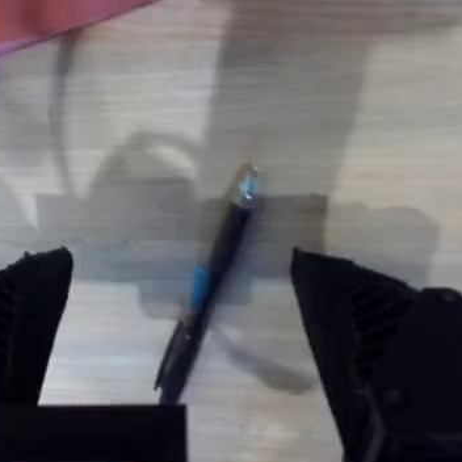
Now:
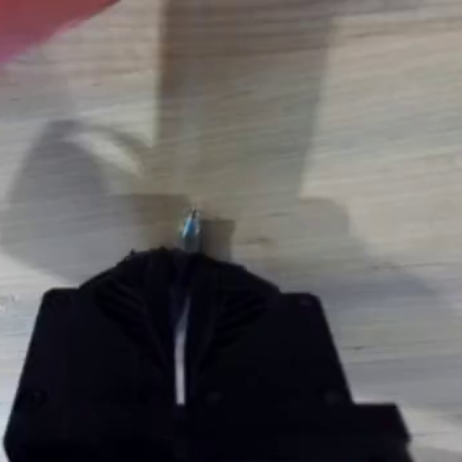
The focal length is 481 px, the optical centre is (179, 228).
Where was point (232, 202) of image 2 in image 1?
[295, 170]
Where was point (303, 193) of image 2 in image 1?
[356, 168]
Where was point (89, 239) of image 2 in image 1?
[160, 191]
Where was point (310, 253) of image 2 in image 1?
[361, 228]
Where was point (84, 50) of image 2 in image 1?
[183, 15]
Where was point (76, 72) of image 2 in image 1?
[173, 35]
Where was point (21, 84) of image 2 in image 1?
[123, 41]
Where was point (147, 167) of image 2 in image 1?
[222, 128]
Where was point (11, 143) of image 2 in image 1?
[105, 94]
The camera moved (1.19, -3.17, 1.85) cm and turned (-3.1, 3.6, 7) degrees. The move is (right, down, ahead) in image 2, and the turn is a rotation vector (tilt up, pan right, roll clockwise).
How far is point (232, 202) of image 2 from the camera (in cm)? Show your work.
Match in image 1: (295, 170)
Lens distortion: small
With the camera's turn undone = (295, 170) rotated by (3.1, -3.6, -7) degrees = (255, 132)
Disparity in y = 132 - 202 = -70 px
Pixels from centre = 132 - 228 = -96 px
Depth = (focal length × move down - pixels from centre × move ahead) / disparity = (481 × (-3.17) - (-96) × 1.85) / (-70) = (-1524.77 - (-177.6)) / (-70) = -1347.17 / (-70) = 19.2 cm
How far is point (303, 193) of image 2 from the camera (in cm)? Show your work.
Match in image 1: (356, 168)
Lens distortion: small
With the camera's turn undone = (356, 168) rotated by (3.1, -3.6, -7) degrees = (314, 124)
Disparity in y = 124 - 193 = -69 px
Pixels from centre = 124 - 228 = -104 px
Depth = (focal length × move down - pixels from centre × move ahead) / disparity = (481 × (-3.17) - (-104) × 1.85) / (-69) = (-1524.77 - (-192.4)) / (-69) = -1332.37 / (-69) = 19.3 cm
